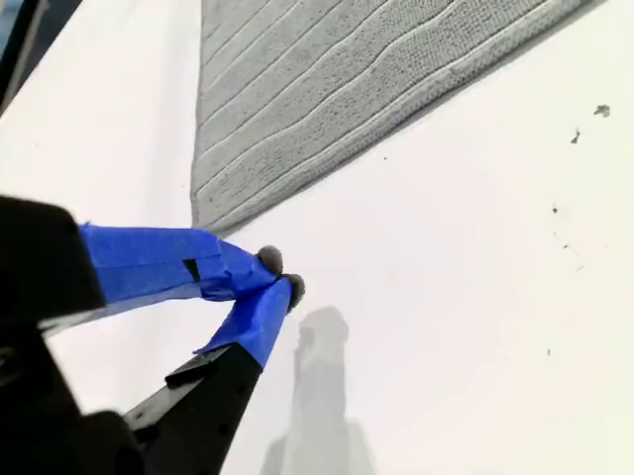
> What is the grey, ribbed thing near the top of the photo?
It looks like a grey towel.
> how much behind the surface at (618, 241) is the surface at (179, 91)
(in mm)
190 millimeters.
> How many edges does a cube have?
12 edges
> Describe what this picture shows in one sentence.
A black gripper with blue covering on its fingers is held above a white, slightly marked surface with a grey textured cloth lying on it.
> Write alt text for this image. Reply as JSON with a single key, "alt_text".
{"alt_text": "A gripper with blue-wrapped fingers over a white surface, near a grey towel with ribbed lines"}
